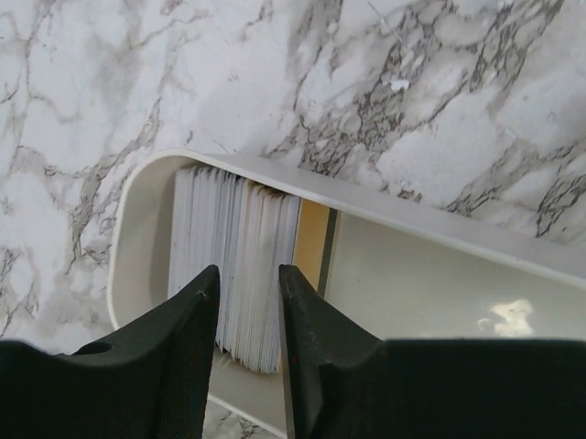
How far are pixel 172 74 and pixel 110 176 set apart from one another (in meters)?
0.09

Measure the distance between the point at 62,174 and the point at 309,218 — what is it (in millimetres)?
213

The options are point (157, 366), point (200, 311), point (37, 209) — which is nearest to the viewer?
point (157, 366)

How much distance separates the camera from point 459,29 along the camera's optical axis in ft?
0.63

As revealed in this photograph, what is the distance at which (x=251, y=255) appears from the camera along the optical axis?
7.01 inches

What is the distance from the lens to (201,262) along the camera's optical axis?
0.19m

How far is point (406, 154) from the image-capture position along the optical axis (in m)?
0.21

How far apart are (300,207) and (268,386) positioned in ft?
0.28

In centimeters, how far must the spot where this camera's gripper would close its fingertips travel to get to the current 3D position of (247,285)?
3.4

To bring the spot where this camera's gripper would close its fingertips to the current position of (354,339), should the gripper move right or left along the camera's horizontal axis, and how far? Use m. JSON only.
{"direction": "right", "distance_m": 0.029}

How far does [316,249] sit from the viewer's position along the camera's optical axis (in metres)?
0.19

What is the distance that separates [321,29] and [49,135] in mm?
215

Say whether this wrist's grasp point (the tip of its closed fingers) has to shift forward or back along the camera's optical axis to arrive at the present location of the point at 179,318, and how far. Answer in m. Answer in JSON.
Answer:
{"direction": "back", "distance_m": 0.058}

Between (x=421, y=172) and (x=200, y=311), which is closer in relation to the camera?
(x=200, y=311)

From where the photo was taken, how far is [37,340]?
320 millimetres

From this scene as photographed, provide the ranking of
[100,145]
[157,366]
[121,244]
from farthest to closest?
[100,145]
[121,244]
[157,366]

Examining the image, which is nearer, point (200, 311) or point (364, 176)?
point (200, 311)

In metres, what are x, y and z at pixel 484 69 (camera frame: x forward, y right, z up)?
(0.192, 0.090, 0.071)

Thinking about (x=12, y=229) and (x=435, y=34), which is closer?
(x=435, y=34)

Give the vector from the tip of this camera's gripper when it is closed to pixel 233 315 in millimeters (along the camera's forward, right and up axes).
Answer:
(36, -11, -25)

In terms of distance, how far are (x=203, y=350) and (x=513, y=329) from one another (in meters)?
0.16

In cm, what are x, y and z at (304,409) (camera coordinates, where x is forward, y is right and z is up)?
(7.0, 0.2, -3.4)

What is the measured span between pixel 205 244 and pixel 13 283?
0.799 feet

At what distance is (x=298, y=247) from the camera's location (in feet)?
0.57

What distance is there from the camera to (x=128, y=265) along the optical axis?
18.6cm

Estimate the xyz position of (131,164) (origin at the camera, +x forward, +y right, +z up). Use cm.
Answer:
(26.5, -11.1, 3.8)

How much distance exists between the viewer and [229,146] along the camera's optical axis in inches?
9.42
